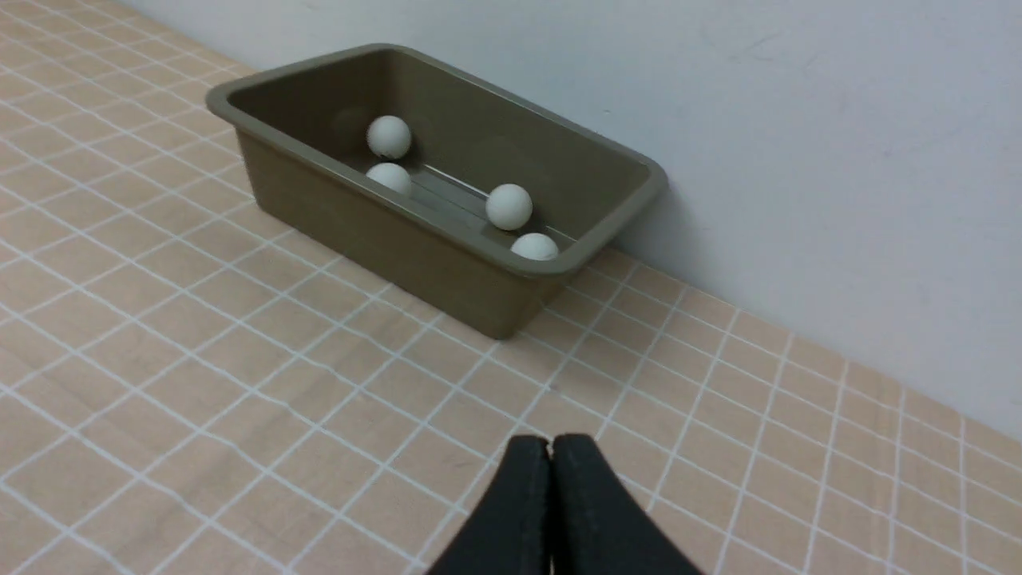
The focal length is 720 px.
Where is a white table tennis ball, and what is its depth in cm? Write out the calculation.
Position in the image: (509, 202)
Edge pixels: (492, 190), (524, 223)
Span in the image = sqrt((524 - 492)^2 + (223 - 190)^2) = 46 px
True span: about 3.9 cm
Depth = focal length * true span / span in the image = 720 * 3.9 / 46 = 61.0 cm
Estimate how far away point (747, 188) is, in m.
0.586
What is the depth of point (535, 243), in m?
0.563
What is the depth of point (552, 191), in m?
0.647
